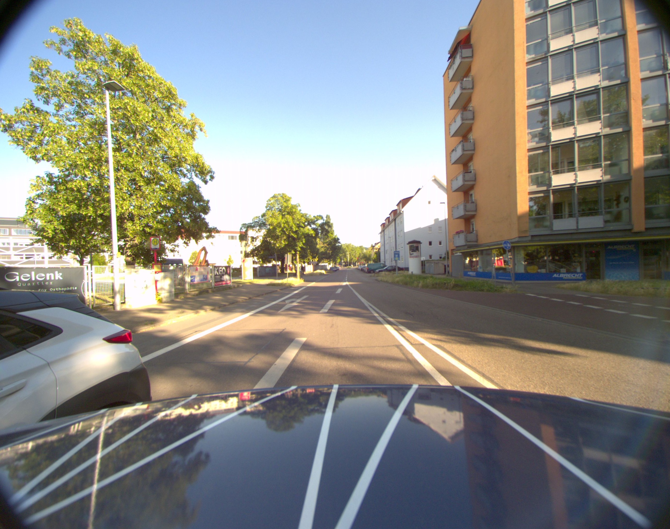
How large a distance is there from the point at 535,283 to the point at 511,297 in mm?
6618

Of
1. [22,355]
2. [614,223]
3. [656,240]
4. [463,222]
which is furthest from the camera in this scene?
[463,222]

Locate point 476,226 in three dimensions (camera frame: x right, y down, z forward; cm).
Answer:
(1271, -368, 2134)

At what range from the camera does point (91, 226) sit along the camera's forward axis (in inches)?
490

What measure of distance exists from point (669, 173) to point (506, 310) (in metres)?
13.9

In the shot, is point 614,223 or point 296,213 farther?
point 296,213

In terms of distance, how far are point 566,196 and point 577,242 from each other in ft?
11.4

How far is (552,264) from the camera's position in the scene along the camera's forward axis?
17102 millimetres

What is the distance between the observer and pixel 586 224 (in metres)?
13.9

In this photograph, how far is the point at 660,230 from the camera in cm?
1292

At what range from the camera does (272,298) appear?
13.5 m

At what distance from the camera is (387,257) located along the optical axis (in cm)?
6883

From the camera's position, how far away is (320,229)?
26425mm

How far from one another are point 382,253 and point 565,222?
6503cm

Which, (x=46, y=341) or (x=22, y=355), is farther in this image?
(x=46, y=341)

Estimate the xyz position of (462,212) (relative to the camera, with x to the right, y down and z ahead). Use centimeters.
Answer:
(1162, -504, 2172)

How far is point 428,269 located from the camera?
112 ft

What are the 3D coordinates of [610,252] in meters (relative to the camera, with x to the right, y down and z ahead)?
(17.01, -0.89, 14.59)

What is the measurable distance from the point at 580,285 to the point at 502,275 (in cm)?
502

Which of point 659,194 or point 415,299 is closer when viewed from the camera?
point 415,299

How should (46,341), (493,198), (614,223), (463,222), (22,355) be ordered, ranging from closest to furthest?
(22,355), (46,341), (614,223), (493,198), (463,222)

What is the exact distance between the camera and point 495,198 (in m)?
18.4

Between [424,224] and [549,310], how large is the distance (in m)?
41.1
